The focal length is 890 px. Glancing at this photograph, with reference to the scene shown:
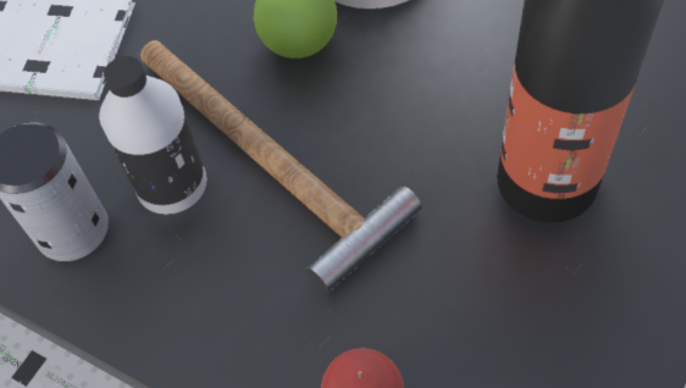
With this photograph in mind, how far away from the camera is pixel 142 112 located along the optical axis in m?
0.691

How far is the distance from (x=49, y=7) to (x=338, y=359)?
50.8 cm

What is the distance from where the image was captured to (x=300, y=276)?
2.473 ft

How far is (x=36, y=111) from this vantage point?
2.840 feet

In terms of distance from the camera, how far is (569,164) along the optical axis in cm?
68.8

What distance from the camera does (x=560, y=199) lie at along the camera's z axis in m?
0.733

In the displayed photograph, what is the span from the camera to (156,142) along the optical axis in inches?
27.82

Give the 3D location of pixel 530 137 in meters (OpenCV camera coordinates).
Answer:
(0.142, -0.043, 0.680)

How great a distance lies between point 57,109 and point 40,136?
17.8cm

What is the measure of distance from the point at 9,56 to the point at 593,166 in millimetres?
575

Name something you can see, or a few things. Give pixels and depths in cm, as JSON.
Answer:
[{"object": "bottle", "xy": [151, 138], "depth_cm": 70.1}, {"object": "book", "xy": [29, 40], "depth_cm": 90.1}, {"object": "can", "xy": [45, 190], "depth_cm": 68.3}, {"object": "hammer", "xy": [292, 175], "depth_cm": 77.8}]

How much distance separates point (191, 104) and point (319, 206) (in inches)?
7.29

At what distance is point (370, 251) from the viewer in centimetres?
74.4

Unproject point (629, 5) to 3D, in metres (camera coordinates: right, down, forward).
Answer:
(0.177, -0.117, 0.558)

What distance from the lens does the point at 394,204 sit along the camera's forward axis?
0.754 m
